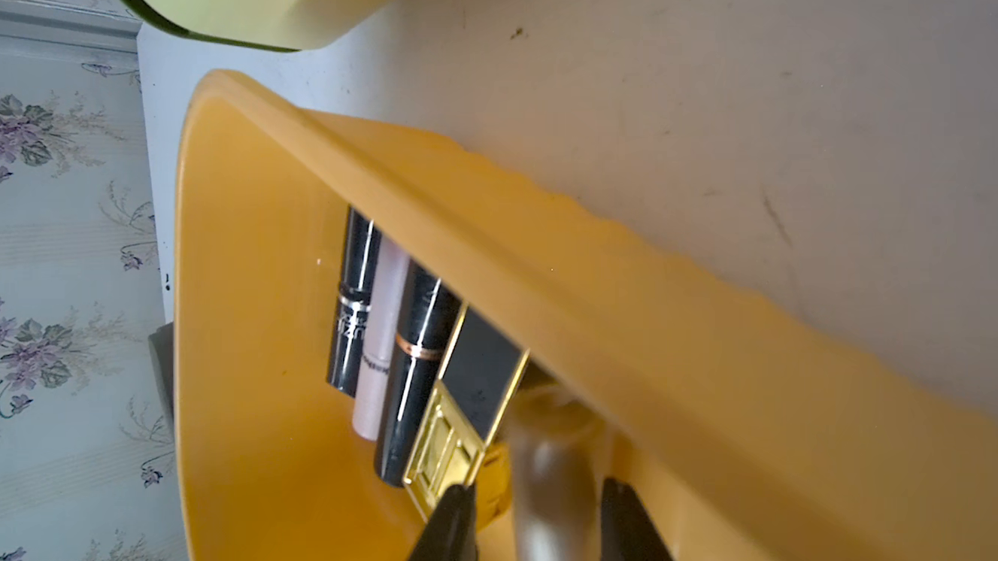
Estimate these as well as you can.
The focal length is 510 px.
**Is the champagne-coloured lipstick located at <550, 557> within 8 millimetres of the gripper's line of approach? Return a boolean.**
False

